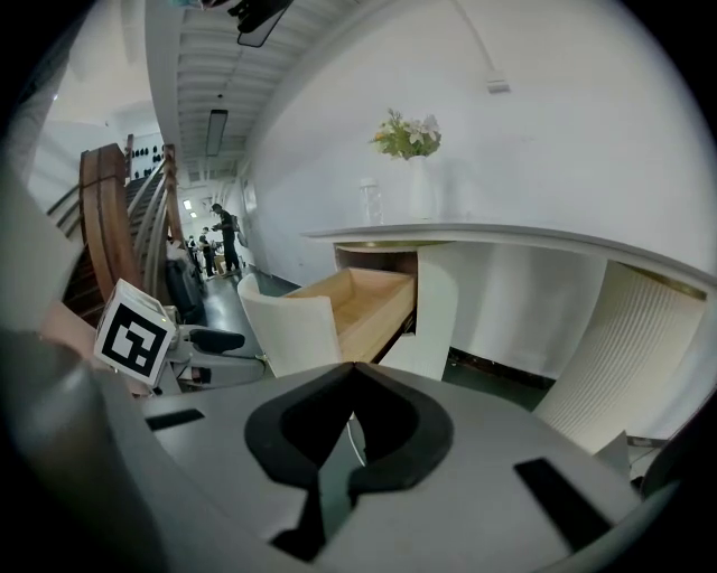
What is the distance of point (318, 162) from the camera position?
1163 mm

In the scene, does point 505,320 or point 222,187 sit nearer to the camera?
point 505,320

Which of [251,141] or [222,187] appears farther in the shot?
[222,187]

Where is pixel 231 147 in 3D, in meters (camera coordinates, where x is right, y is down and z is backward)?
(-2.291, -2.463, -2.150)

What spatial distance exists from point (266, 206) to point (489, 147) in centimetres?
256.1

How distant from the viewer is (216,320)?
161.7cm

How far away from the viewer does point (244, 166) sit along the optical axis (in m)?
2.508

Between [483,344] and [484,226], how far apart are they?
834 millimetres

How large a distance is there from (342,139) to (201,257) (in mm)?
5365

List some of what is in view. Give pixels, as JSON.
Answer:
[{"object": "drawer", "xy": [346, 309]}, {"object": "glass", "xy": [372, 200]}]

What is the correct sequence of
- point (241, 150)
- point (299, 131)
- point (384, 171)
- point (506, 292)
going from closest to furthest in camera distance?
point (506, 292), point (384, 171), point (299, 131), point (241, 150)

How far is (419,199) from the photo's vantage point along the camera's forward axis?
0.493m

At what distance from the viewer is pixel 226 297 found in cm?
220.3

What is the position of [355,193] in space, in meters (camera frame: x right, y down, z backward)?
(-0.008, -0.576, -1.018)

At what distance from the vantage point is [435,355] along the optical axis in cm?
48.3

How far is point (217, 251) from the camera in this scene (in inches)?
167.63

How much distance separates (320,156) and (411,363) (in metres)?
1.457

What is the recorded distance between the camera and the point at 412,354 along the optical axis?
44.2 cm
